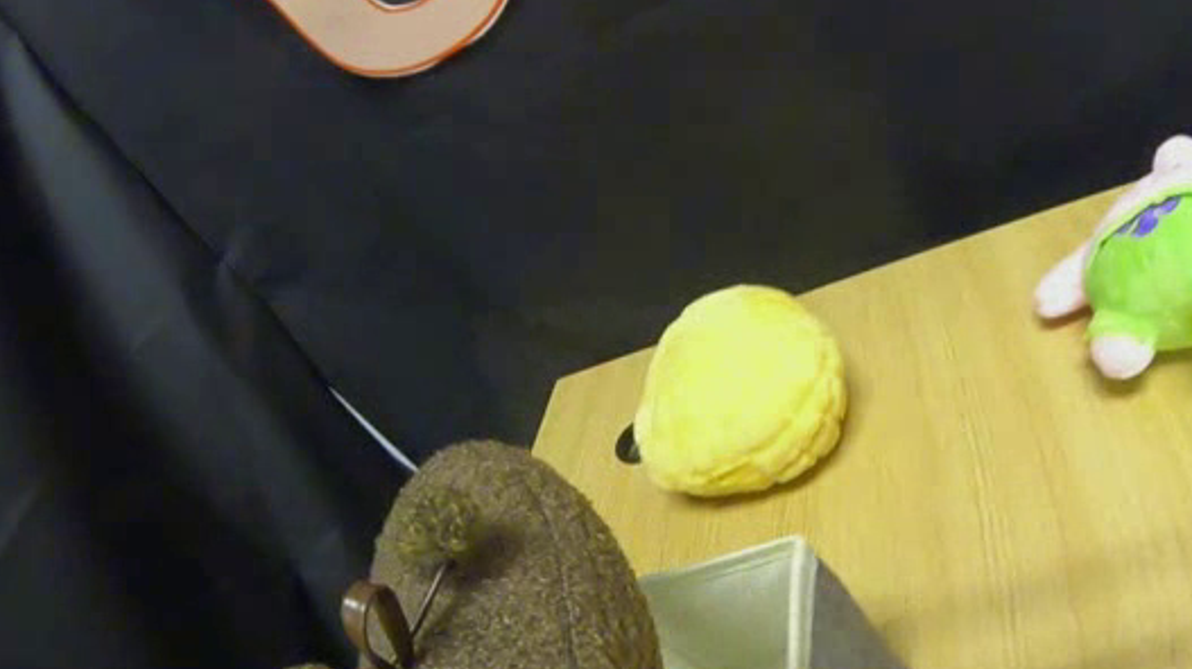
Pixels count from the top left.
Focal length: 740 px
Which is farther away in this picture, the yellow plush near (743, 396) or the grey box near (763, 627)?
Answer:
My answer is the yellow plush.
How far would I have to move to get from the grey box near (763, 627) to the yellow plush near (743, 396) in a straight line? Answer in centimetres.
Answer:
I'd say 21.8 centimetres.
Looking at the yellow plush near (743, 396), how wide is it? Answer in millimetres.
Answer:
Around 137 millimetres, I'd say.
